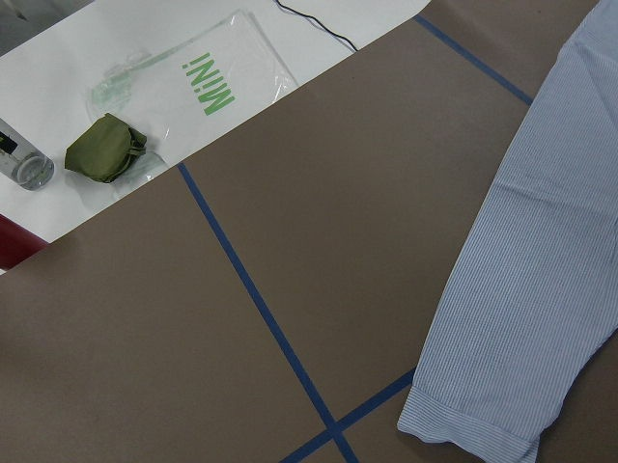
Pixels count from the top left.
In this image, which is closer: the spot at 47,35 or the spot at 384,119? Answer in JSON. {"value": "spot at 384,119"}
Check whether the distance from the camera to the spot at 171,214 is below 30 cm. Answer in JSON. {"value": false}
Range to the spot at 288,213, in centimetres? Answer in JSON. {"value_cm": 54.4}
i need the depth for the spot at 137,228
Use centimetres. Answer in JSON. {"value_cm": 58.3}
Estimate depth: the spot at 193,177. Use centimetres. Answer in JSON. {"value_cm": 60.1}
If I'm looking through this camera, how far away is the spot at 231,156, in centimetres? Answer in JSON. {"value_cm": 60.2}
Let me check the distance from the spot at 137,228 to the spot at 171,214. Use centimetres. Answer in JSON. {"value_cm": 4.8}
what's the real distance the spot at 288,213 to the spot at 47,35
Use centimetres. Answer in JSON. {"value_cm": 85.0}
